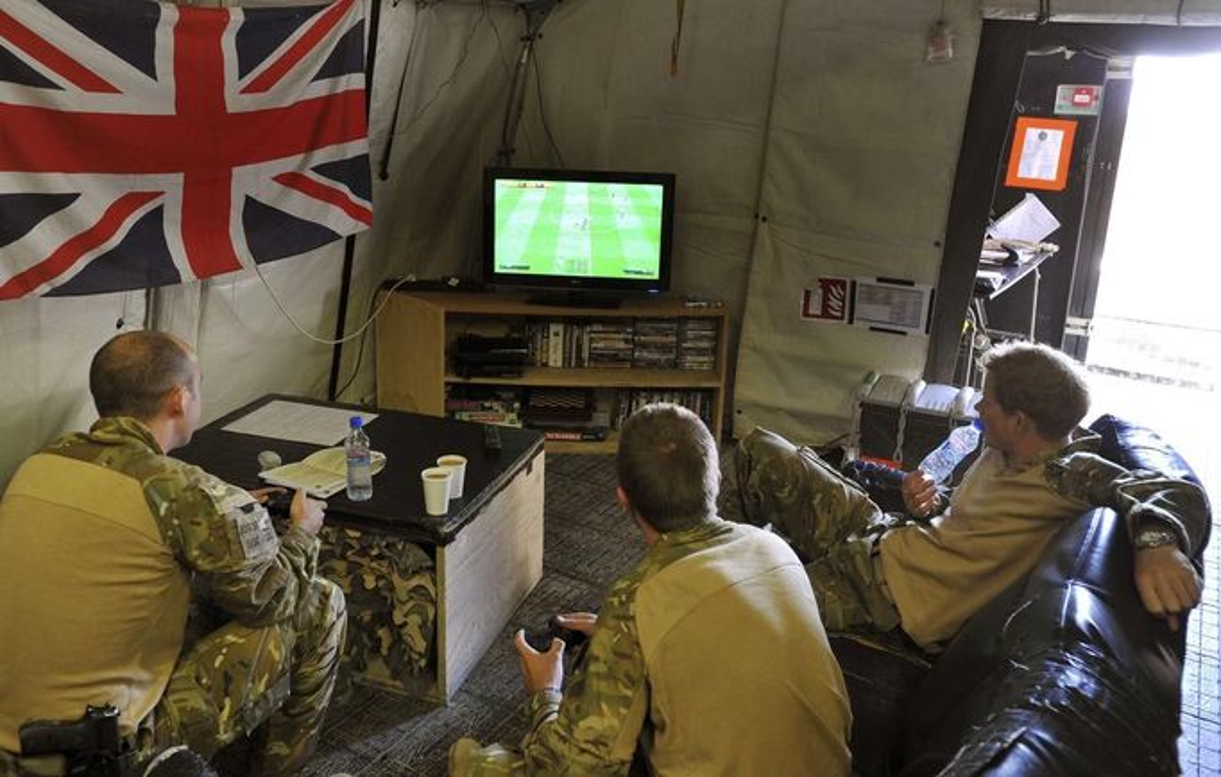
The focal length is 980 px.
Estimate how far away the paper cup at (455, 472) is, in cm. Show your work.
Edges: (443, 455), (461, 498)
True size ≈ 11.9 cm
Size in pixels = sqrt((461 - 443)^2 + (498 - 455)^2) = 47 px
Depth = focal length * true size / size in pixels = 980 * 11.9 / 47 = 248.1 cm
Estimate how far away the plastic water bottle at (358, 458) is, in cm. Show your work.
Edges: (356, 415), (360, 501)
True size ≈ 21.7 cm
Size in pixels = sqrt((360 - 356)^2 + (501 - 415)^2) = 86 px
Depth = focal length * true size / size in pixels = 980 * 21.7 / 86 = 247.3 cm
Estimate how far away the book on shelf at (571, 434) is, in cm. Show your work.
Edges: (544, 434), (607, 434)
True size ≈ 27.6 cm
Size in pixels = 607 - 544 = 63 px
Depth = focal length * true size / size in pixels = 980 * 27.6 / 63 = 429.3 cm
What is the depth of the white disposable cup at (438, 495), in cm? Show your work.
Edges: (435, 466), (441, 517)
True size ≈ 12.4 cm
Size in pixels = sqrt((441 - 435)^2 + (517 - 466)^2) = 51 px
Depth = focal length * true size / size in pixels = 980 * 12.4 / 51 = 238.3 cm
